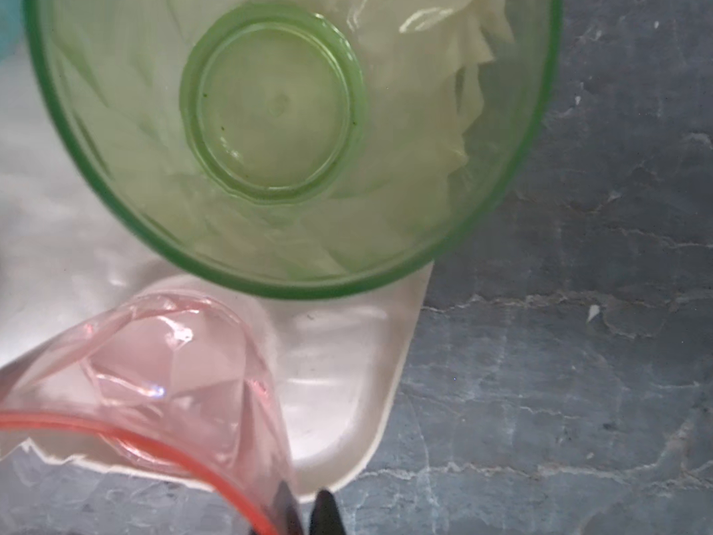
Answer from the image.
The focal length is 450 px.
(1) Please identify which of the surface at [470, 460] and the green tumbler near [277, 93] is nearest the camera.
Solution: the green tumbler near [277, 93]
